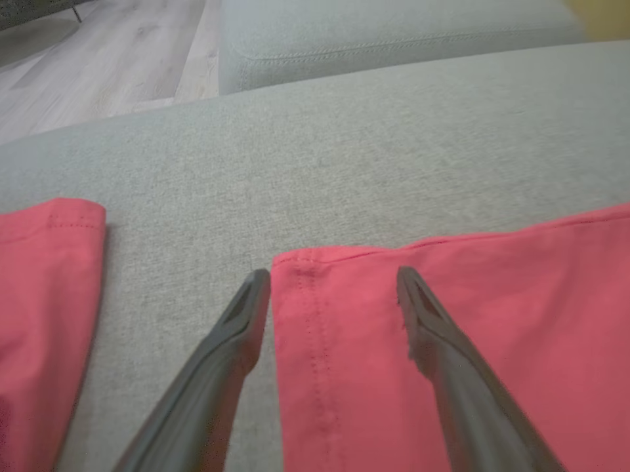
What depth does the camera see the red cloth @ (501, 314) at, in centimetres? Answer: About 10.9 cm from the camera.
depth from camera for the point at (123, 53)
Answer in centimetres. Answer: I'd estimate 137.2 cm.
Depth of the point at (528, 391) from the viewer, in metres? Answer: Approximately 0.096 m.
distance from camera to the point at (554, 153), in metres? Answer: It's 0.166 m away.
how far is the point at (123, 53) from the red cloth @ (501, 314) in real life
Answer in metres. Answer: Close to 1.750 m.
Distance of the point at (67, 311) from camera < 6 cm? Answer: no
